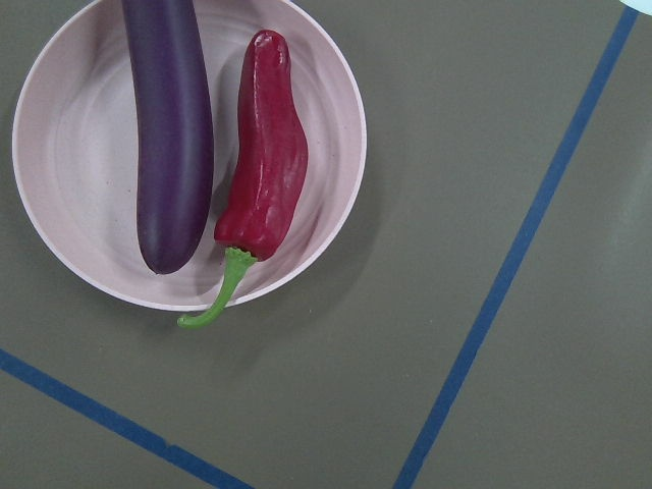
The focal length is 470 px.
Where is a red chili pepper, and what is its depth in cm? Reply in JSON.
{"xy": [267, 153], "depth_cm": 25.9}
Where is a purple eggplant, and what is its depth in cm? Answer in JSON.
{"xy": [168, 132], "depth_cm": 24.9}
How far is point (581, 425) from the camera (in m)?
0.29
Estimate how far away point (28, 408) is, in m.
0.28
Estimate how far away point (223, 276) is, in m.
0.28
